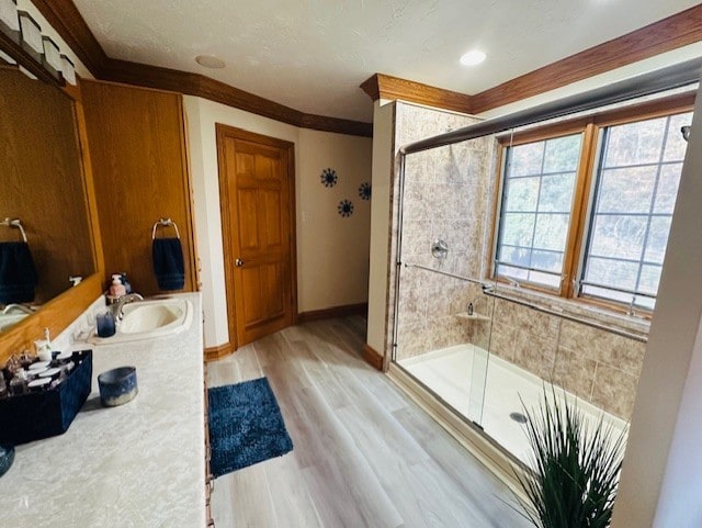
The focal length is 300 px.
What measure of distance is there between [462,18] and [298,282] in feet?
9.50

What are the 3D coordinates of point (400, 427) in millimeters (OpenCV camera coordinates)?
(335, 1099, 2037)

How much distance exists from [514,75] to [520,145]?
1.96 ft

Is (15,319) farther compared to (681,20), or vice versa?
(681,20)

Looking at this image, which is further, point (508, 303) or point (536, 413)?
point (508, 303)

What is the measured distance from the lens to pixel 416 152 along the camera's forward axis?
2.41 m

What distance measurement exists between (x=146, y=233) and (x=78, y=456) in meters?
1.59

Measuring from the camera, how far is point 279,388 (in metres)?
2.44

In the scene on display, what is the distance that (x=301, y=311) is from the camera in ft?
12.5

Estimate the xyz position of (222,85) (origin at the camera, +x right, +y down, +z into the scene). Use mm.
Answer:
(-1065, -1477, 2504)

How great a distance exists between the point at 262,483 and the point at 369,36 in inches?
102

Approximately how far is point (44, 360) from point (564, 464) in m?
1.67

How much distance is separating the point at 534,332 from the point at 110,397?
2802mm

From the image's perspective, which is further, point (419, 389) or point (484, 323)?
point (484, 323)

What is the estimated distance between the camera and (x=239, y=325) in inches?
120

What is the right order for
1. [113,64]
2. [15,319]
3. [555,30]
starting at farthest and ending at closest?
[113,64] > [555,30] > [15,319]

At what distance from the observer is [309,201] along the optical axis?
360 centimetres

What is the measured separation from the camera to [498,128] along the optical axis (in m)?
1.75

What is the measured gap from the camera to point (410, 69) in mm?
2246

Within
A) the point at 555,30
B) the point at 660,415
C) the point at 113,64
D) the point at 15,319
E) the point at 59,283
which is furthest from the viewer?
the point at 113,64

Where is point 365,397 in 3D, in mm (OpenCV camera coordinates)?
(115, 1036, 2346)

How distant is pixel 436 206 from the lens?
8.82 ft

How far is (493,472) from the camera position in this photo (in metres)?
1.70
